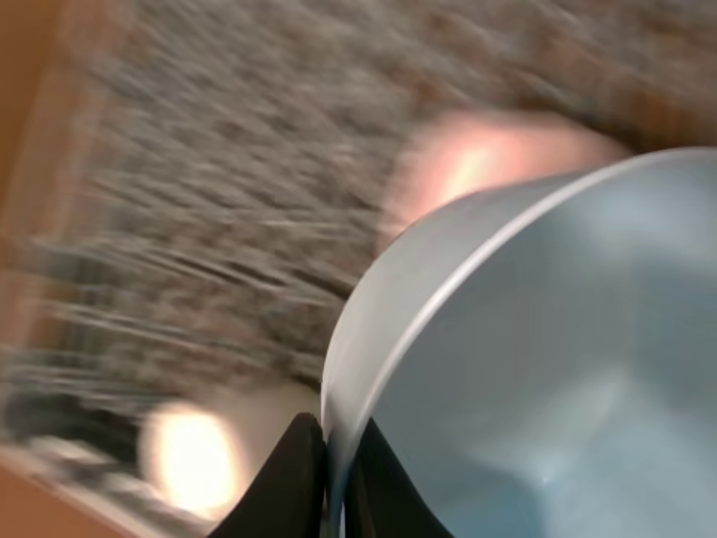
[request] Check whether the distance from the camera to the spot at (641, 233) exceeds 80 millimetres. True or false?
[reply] True.
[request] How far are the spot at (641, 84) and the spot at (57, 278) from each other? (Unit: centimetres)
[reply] 46.6
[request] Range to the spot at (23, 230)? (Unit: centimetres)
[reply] 56.2
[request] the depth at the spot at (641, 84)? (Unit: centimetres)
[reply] 28.1
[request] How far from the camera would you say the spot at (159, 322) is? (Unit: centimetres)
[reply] 41.3
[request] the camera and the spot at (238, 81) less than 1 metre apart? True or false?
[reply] True.
